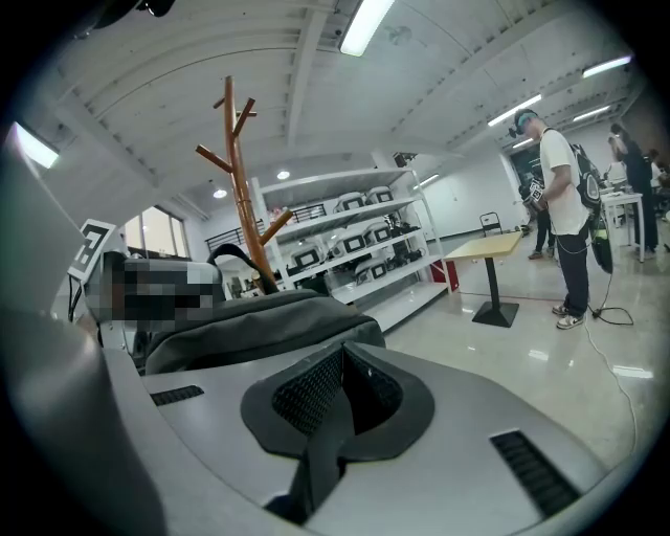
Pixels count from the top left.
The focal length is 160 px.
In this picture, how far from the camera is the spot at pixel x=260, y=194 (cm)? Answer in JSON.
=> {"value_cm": 123}
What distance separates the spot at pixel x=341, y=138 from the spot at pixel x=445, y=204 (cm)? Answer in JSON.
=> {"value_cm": 427}
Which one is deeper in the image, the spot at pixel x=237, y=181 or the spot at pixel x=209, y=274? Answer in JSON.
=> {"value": "spot at pixel x=237, y=181"}
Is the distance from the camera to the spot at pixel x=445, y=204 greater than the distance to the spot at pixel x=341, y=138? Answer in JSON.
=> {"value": true}
